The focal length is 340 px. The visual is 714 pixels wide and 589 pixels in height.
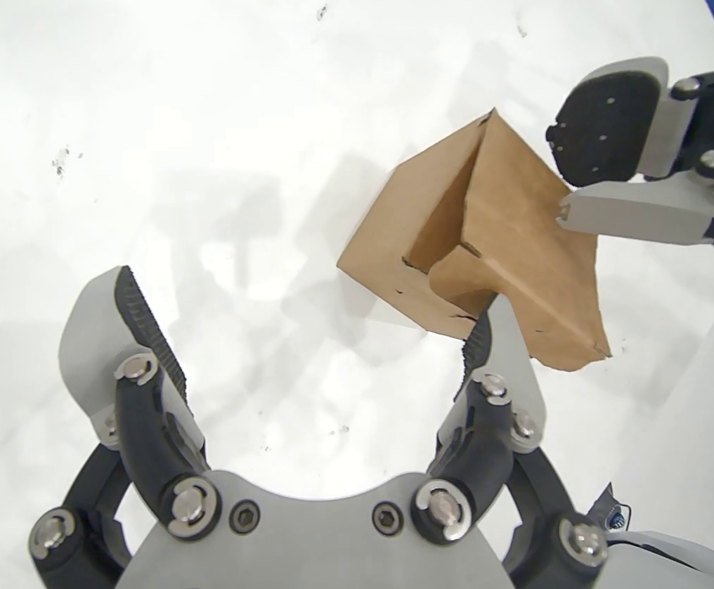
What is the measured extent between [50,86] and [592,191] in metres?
0.258

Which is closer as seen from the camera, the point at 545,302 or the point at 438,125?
the point at 545,302

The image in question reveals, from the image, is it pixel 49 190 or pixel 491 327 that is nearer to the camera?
pixel 491 327

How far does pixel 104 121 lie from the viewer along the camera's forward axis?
15.5 cm

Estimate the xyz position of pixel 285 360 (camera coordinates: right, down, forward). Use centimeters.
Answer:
(-4.3, 4.0, 20.1)

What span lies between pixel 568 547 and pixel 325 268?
0.544 ft

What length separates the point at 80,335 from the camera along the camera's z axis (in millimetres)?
71

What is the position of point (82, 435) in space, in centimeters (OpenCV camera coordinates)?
(-14.7, 7.7, 16.1)

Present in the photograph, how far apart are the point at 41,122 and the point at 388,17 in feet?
0.709

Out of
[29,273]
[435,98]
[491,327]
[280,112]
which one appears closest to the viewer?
[491,327]

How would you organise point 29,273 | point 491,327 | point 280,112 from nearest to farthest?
point 491,327 → point 29,273 → point 280,112

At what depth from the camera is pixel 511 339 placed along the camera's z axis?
0.338ft

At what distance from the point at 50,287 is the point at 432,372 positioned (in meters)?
0.235

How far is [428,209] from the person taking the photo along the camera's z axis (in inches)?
5.71

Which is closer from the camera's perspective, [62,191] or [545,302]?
[545,302]

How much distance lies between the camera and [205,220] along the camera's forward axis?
7.03 inches

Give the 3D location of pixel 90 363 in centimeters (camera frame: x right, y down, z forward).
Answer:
(-6.2, 1.6, 7.1)

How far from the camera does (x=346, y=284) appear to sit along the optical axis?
21.3 cm

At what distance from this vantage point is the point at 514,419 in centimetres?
8.6

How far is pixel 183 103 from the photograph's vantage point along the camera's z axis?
170 mm

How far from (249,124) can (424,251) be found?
12.8cm

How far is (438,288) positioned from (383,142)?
0.129m

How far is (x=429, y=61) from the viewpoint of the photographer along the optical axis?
0.741 ft
